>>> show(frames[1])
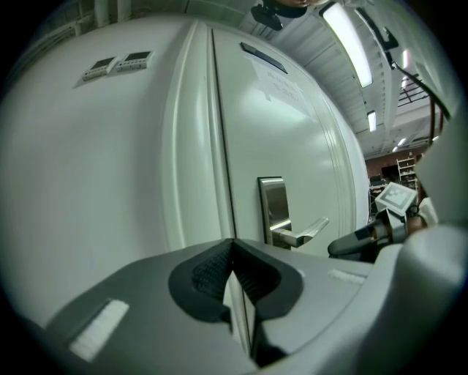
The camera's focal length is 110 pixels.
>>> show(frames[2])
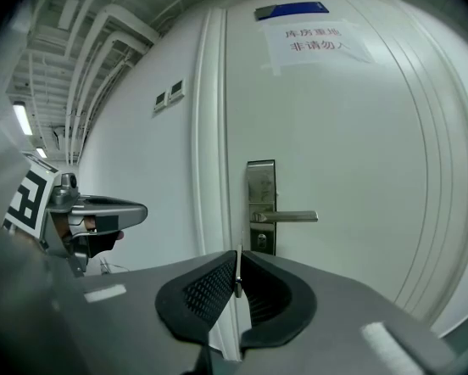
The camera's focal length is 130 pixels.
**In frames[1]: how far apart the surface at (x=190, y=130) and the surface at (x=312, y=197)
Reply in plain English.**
0.359 m

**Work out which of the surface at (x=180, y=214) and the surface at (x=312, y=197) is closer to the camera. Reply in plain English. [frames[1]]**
The surface at (x=180, y=214) is nearer the lens.

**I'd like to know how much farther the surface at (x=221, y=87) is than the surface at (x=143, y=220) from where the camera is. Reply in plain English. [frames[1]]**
By about 0.084 m.

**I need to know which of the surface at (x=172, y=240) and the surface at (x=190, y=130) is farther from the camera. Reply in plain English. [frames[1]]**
The surface at (x=190, y=130) sits farther back.

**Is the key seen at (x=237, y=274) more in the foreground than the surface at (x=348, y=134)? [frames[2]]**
yes

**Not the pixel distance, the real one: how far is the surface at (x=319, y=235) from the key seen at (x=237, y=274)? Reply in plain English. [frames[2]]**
About 0.253 m apart.

